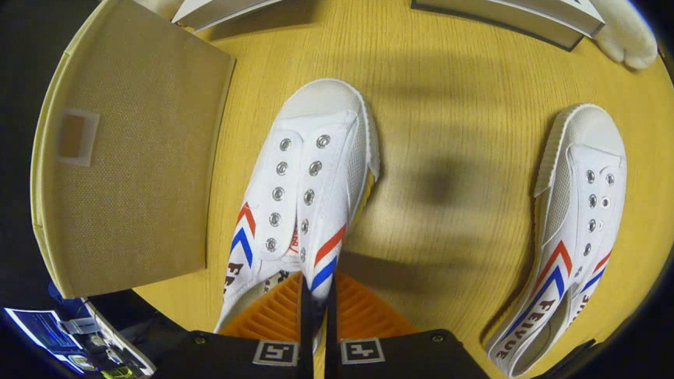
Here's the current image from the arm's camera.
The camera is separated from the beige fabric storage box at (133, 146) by 14.1 cm.
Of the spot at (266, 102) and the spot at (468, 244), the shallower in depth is the spot at (468, 244).
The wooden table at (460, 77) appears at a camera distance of 17.2 cm.
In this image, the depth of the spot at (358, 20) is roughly 19.3 cm.
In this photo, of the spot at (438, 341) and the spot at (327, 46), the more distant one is the spot at (327, 46).
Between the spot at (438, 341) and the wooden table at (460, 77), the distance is 20.3 cm.
